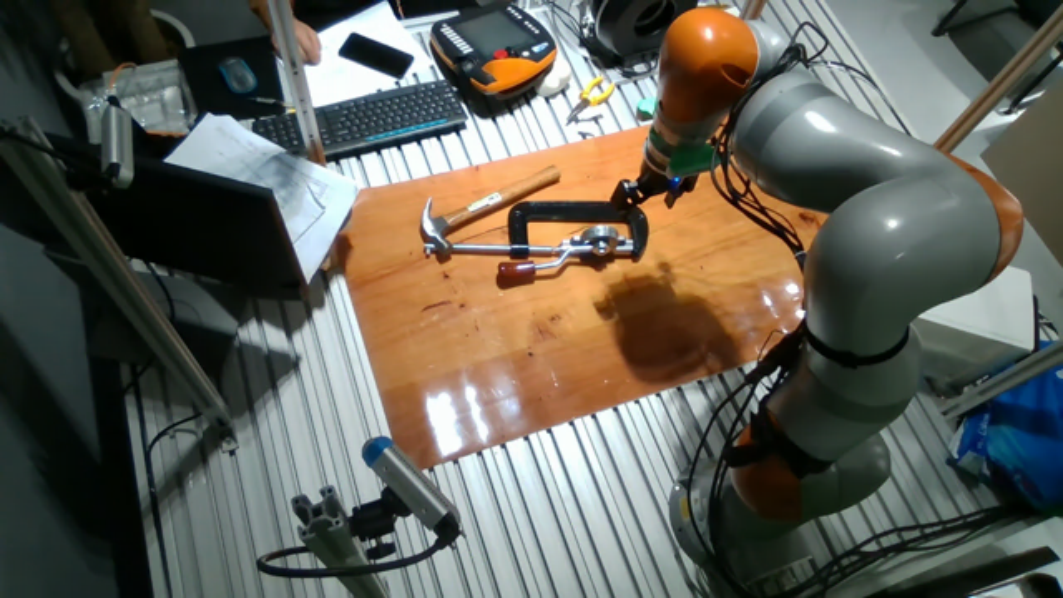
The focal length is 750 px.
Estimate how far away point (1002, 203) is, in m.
0.726
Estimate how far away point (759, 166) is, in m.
0.870
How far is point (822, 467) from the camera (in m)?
0.909
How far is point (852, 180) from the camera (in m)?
0.820
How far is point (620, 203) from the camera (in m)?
1.260
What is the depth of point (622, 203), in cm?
126.1
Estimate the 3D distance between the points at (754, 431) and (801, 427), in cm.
7.2
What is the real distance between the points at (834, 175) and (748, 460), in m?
0.374
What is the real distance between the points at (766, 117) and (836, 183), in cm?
10.9
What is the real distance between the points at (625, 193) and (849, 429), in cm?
53.3
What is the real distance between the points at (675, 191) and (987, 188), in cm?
58.5
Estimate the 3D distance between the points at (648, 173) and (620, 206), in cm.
8.3
